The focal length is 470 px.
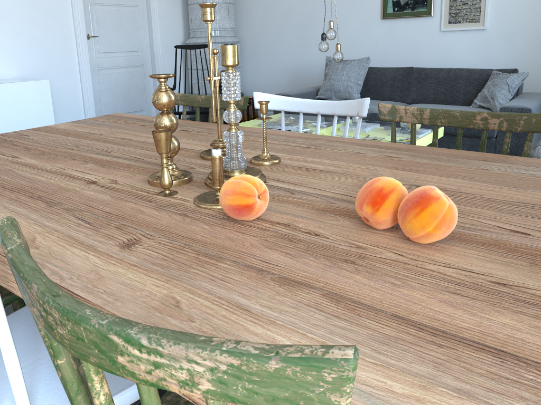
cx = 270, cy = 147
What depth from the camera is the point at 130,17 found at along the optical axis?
18.5 feet

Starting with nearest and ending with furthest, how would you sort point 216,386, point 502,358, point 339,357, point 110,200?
point 339,357
point 216,386
point 502,358
point 110,200

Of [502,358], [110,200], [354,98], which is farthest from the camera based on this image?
[354,98]

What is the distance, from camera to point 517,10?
4.35m

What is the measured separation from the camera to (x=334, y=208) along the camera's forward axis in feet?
2.87

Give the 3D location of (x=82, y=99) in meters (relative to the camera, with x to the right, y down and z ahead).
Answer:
(-2.10, -0.53, 5.18)

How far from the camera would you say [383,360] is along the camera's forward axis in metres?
0.45

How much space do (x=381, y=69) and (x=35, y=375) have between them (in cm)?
451

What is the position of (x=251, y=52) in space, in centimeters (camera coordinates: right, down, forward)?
(-25, -129, 631)

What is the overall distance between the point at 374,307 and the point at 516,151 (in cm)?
347

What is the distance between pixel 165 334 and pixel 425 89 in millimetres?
4582

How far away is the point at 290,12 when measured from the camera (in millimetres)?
5821

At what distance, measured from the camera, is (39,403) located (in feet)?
2.56

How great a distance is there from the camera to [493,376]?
0.43 m

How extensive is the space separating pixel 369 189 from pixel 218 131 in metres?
0.62

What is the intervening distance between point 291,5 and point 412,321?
5631 mm

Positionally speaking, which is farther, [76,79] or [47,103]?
[76,79]

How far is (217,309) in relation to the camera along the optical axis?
55 cm

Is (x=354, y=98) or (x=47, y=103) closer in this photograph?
(x=47, y=103)

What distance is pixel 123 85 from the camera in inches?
223

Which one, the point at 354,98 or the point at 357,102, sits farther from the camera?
the point at 354,98

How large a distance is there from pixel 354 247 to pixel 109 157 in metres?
0.85

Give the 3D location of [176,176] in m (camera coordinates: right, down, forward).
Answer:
(-0.21, 0.07, 1.05)
